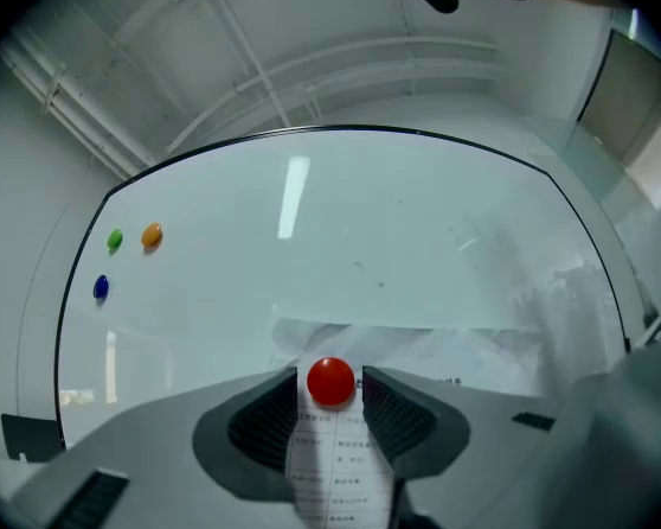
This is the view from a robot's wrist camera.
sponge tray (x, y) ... Not in the image
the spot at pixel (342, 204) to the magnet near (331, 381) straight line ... 0.151 m
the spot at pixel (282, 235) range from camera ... 0.152 m
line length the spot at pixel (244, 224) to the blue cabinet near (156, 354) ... No blue cabinet in this image
